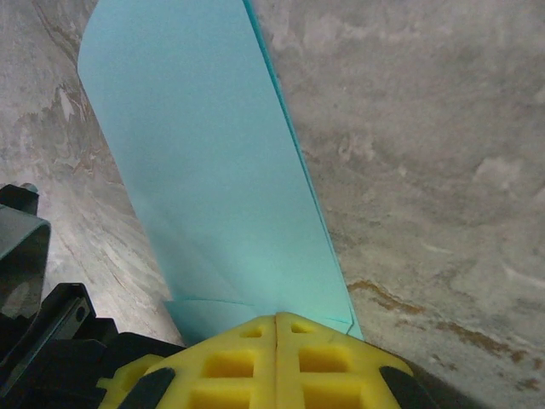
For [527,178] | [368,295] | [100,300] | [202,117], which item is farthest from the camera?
[100,300]

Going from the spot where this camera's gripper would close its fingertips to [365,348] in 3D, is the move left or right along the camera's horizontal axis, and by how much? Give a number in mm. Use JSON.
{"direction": "right", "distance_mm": 19}

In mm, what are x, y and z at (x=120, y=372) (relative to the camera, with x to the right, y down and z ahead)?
(-51, 56, 109)

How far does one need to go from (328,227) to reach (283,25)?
4.1 cm

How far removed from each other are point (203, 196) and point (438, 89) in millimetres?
71

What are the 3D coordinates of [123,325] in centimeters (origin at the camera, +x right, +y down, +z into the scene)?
(-11.5, 9.3, 25.3)

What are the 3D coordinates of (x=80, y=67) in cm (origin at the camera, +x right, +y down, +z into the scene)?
(-8.7, -6.2, 14.8)

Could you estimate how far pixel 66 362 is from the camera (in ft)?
0.356

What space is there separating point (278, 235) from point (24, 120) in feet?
1.090

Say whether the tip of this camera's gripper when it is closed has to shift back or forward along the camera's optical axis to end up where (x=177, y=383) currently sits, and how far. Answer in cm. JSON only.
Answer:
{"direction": "back", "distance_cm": 3.4}

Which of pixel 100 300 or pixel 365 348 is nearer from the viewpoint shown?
pixel 365 348

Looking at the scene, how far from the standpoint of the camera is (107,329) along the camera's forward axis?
0.149 m

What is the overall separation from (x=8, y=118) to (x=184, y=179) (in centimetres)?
40.0

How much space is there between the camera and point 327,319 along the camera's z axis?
0.258 feet

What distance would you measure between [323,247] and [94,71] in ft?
0.408

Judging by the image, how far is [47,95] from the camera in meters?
0.216

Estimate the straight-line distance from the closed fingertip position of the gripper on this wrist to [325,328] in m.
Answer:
0.018

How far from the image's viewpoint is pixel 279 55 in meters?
0.067

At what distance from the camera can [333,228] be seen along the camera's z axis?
7.0 centimetres

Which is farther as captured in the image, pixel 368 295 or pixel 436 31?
pixel 368 295

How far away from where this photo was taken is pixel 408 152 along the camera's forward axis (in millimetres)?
54

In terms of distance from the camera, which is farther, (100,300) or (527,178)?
(100,300)

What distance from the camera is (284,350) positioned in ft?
0.229

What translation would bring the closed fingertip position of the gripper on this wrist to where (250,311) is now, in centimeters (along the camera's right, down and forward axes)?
(-0.8, -0.2, 1.0)

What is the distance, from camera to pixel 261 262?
0.090 meters

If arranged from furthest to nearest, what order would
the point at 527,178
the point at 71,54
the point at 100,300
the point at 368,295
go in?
the point at 100,300, the point at 71,54, the point at 368,295, the point at 527,178

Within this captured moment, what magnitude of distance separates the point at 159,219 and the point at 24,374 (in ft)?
0.213
